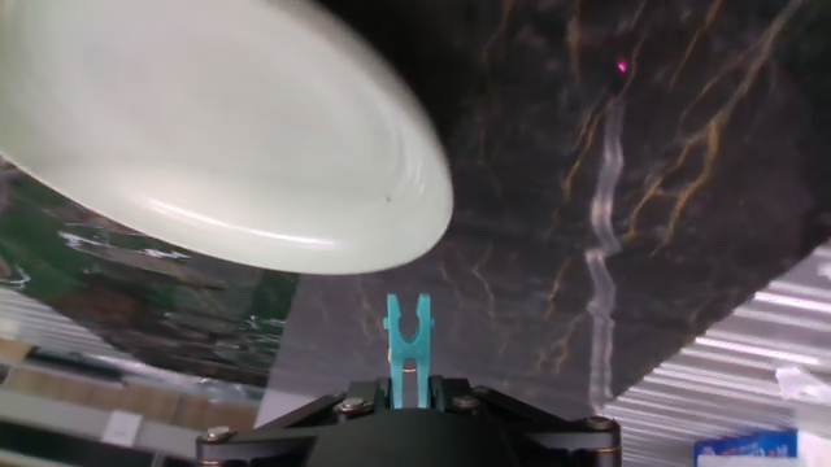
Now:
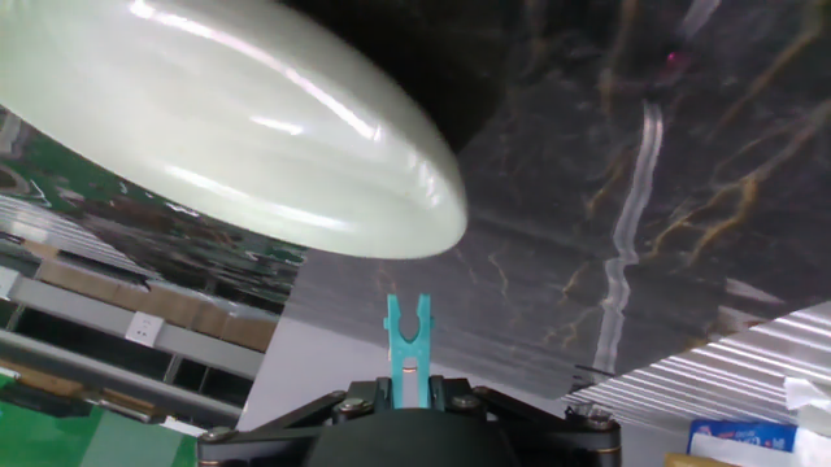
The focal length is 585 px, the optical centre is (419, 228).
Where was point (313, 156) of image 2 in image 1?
[294, 170]
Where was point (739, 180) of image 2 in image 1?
[703, 129]
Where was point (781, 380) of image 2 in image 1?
[772, 373]
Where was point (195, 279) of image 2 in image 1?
[171, 357]
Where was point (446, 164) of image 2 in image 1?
[428, 133]
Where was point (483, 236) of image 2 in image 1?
[466, 244]
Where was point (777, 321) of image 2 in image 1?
[758, 297]
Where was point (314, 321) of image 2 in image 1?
[298, 390]
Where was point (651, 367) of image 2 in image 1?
[645, 382]
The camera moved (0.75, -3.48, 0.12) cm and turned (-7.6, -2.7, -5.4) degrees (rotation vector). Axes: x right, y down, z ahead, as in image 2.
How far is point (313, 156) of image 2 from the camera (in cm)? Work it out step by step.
Match in image 1: (294, 170)
Lens distortion: small
Corrected for the turn = (294, 170) rotated by (7.6, 2.7, 5.4) degrees = (330, 81)
Disparity in y = 81 - 156 = -75 px
Pixels from centre = 81 - 228 = -147 px
Depth = (focal length * move down - pixels from centre * move ahead) / disparity = (585 * (-3.48) - (-147) * 0.12) / (-75) = (-2035.8 - (-17.64)) / (-75) = -2018.16 / (-75) = 26.9 cm
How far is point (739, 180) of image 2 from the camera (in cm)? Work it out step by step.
Match in image 1: (703, 129)
Lens distortion: small
Corrected for the turn = (703, 129) rotated by (7.6, 2.7, 5.4) degrees = (759, 74)
Disparity in y = 74 - 180 = -106 px
Pixels from centre = 74 - 228 = -154 px
Depth = (focal length * move down - pixels from centre * move ahead) / disparity = (585 * (-3.48) - (-154) * 0.12) / (-106) = (-2035.8 - (-18.48)) / (-106) = -2017.32 / (-106) = 19.0 cm
